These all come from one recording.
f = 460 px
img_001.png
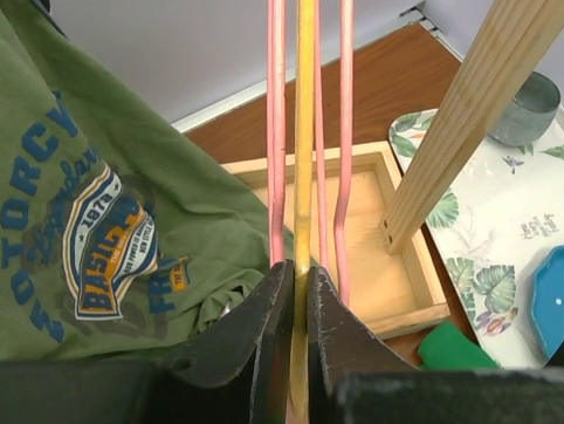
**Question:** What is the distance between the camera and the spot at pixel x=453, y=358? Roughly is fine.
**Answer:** Around 490 mm.

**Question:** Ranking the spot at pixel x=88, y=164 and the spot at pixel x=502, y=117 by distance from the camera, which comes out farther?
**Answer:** The spot at pixel x=502, y=117.

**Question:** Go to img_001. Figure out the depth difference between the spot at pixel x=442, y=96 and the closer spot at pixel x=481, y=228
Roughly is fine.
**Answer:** Around 105 mm.

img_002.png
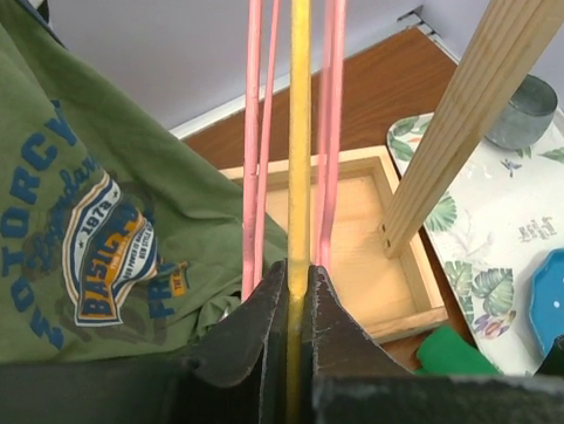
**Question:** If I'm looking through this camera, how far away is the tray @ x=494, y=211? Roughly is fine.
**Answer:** Around 607 mm.

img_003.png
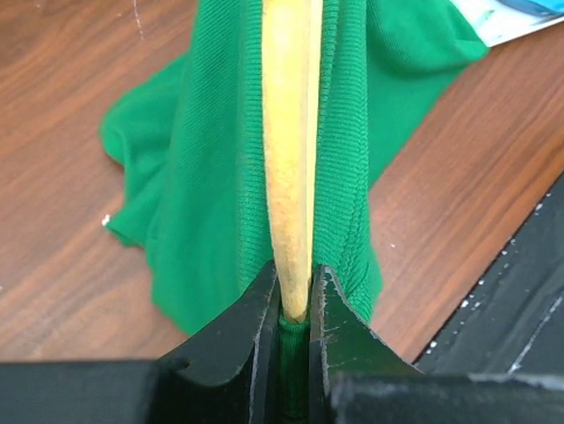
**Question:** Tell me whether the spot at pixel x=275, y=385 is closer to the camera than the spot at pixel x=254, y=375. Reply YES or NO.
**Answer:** NO.

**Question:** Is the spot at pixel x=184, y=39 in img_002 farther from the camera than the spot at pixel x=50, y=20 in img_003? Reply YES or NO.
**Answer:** YES.

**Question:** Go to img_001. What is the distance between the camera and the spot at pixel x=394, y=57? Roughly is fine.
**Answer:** Around 727 mm.

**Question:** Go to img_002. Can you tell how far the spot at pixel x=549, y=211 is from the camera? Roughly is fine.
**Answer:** Around 610 mm.

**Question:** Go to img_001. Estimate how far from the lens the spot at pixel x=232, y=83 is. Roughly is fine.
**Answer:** Around 681 mm.

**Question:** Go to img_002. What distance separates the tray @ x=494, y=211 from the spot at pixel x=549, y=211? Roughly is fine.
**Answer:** Around 84 mm.

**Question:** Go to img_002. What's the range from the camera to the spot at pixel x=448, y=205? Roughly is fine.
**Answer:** Around 609 mm.

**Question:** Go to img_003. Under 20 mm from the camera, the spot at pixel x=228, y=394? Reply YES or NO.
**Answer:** NO.

